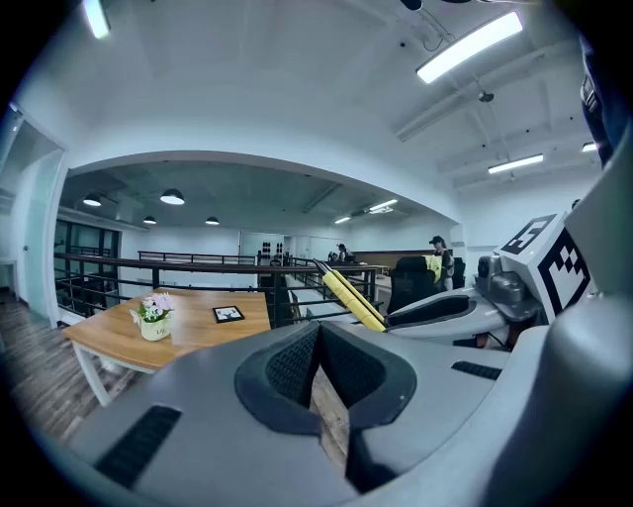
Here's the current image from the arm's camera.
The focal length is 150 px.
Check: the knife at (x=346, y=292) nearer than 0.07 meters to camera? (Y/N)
N
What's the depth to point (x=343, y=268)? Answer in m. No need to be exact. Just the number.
1.8
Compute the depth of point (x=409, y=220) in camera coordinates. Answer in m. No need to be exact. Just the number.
4.9
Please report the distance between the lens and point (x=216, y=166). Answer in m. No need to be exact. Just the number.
3.0
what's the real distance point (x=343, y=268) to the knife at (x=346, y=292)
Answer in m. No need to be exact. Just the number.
1.7
